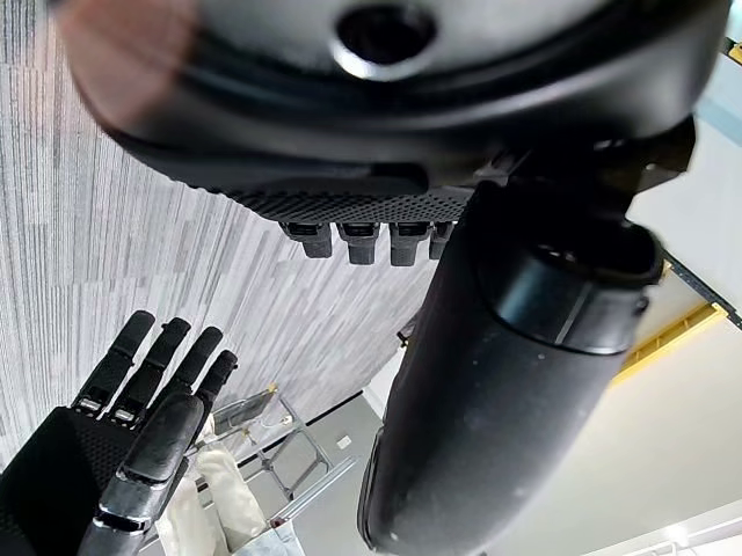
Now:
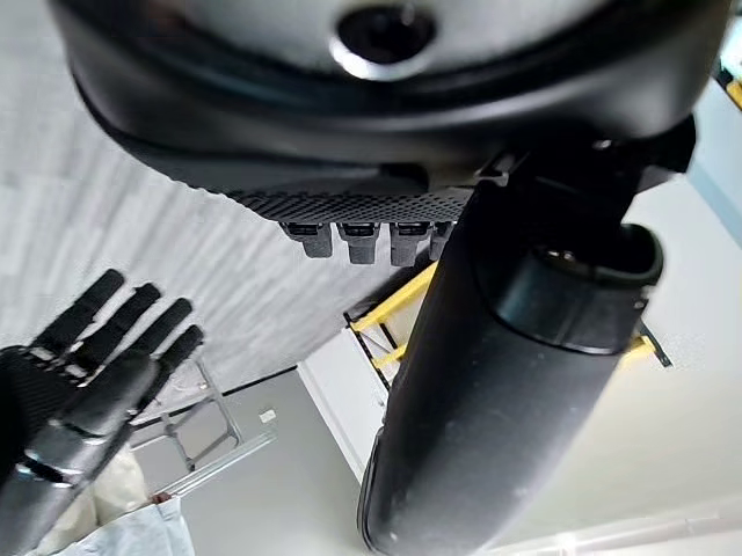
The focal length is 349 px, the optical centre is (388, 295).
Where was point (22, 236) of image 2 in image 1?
hidden
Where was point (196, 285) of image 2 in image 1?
[274, 333]
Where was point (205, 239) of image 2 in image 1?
[278, 292]
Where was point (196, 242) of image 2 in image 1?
[271, 296]
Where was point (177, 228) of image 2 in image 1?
[257, 288]
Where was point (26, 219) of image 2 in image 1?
[149, 306]
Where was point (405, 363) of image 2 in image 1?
on the gripper
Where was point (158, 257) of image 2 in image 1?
[243, 315]
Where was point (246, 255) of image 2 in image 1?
[310, 298]
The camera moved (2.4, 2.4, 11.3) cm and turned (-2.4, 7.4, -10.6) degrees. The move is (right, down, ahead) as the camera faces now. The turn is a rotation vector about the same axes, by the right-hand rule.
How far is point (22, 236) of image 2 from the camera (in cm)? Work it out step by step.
Match in image 1: hidden, so can't triangulate
Estimated depth ≈ 74.4 cm
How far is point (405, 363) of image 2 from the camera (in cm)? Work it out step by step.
Match in image 1: it moves with the camera, so can't triangulate
Estimated depth ≈ 7.6 cm
